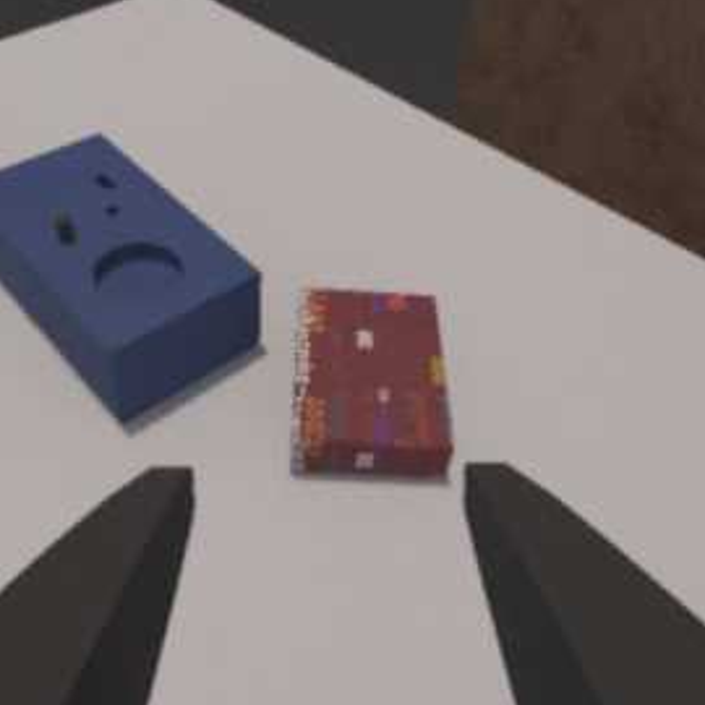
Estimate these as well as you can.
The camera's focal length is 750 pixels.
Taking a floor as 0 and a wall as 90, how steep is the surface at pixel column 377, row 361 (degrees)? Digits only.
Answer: 0
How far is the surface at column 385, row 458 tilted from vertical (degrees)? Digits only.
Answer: 1
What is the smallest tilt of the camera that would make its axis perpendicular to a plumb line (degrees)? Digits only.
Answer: 49
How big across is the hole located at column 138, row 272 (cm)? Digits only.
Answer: 2.6
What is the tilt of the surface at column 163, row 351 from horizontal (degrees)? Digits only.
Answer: 90
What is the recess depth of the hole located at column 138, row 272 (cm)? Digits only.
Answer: 0.7
